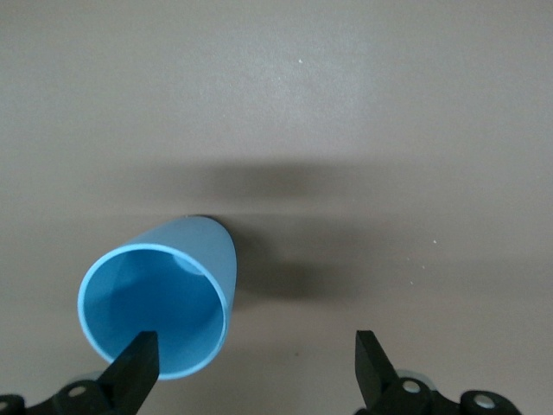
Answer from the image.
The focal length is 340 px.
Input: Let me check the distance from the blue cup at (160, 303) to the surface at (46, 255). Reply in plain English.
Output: Measured in 3D, the distance from the blue cup at (160, 303) to the surface at (46, 255) is 11.6cm.
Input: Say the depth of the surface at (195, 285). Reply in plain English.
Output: The estimated depth of the surface at (195, 285) from the camera is 26.8cm.
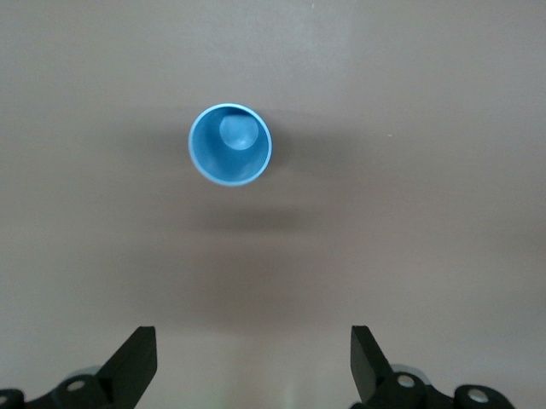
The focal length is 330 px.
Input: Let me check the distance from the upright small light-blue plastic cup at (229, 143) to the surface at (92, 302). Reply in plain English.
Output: Measured in 3D, the distance from the upright small light-blue plastic cup at (229, 143) to the surface at (92, 302) is 32.2cm.
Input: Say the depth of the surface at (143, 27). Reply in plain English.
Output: The estimated depth of the surface at (143, 27) from the camera is 35.6cm.
